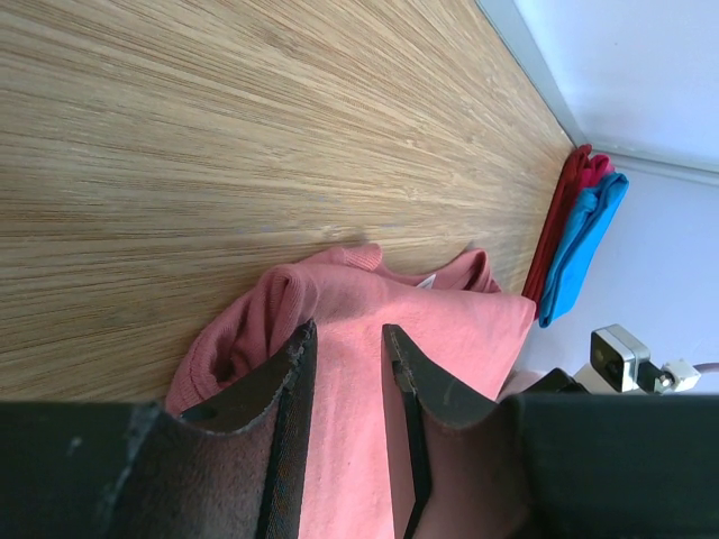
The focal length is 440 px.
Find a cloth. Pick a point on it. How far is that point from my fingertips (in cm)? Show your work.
Where the fingertips would meet: at (350, 326), depth ≈ 14.9 cm
Cloth: at (598, 202), depth ≈ 51.6 cm
Ahead = object depth − fingertip depth = 51.6 − 14.9 = 36.7 cm
Right of the fingertips ≈ 28.4 cm
Down from the fingertips ≈ -10.0 cm
Total distance = √(ahead² + right² + down²) = √(36.7² + 28.4² + (-10.0)²) = 47.5 cm
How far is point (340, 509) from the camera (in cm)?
19.8
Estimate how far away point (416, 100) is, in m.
0.17
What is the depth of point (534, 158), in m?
0.38
